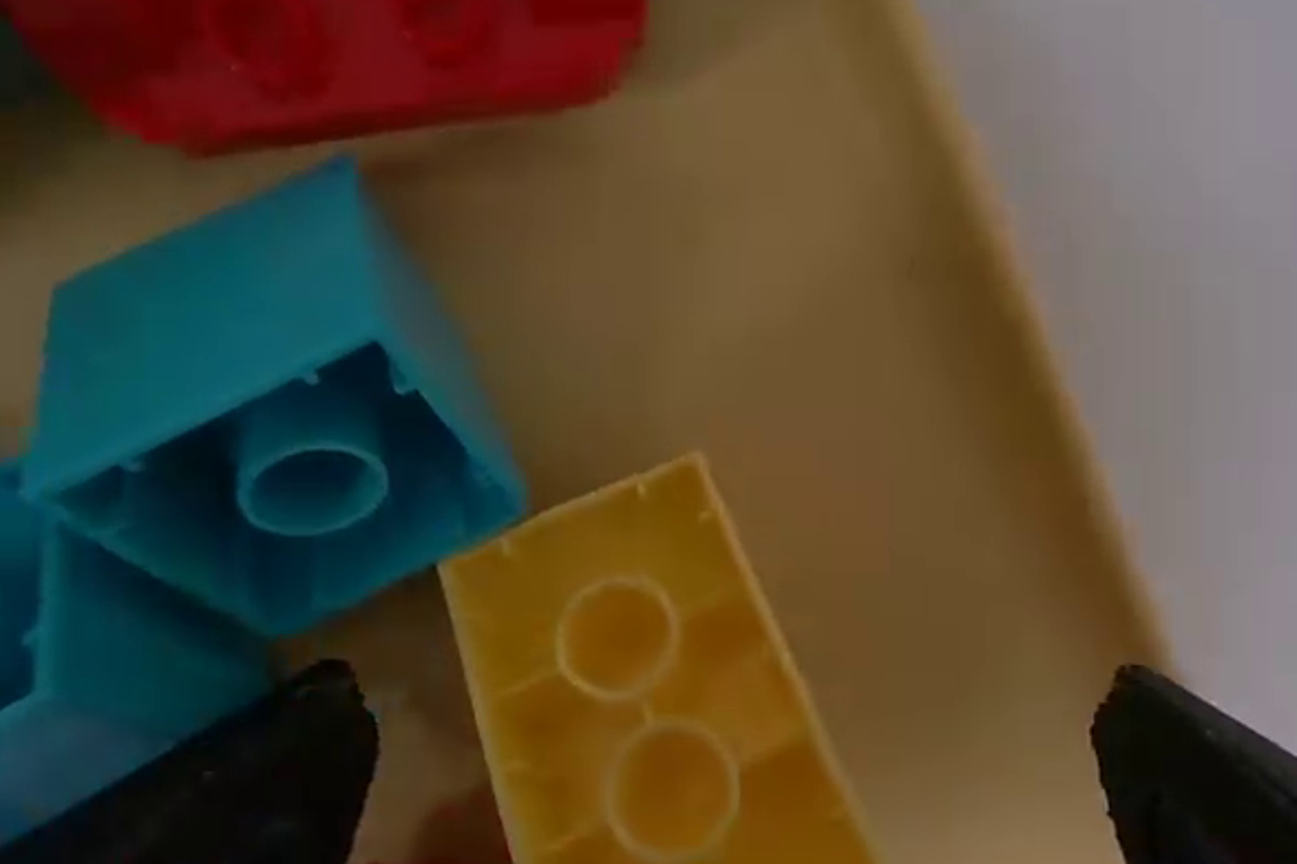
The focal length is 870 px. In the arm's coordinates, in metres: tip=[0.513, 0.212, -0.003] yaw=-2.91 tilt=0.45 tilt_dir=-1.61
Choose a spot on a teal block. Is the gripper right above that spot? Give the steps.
Teal block: at (224, 325)
Where the gripper would land: (730, 712)
Offset right in the image ≈ -0.047 m
Offset up in the image ≈ 0.042 m
Image right, in the arm's axes = (cos(yaw), sin(yaw)) = (cos(-2.91), sin(-2.91)) = (-0.973, -0.230)
Image up, in the arm's axes = (-sin(yaw), cos(yaw)) = (0.230, -0.973)
Move = offset right × image right + offset up × image up = -0.047 × (-0.973, -0.230) + 0.042 × (0.230, -0.973) = (0.055, -0.030) m
Goal = tip + move = (0.513, 0.212) + (0.055, -0.030) = (0.568, 0.182) m
Distance to move = √(0.055² + (-0.030)²) = 0.063 m
Lined up (within 0.02 m)? 0.063 ≥ 0.02, so no
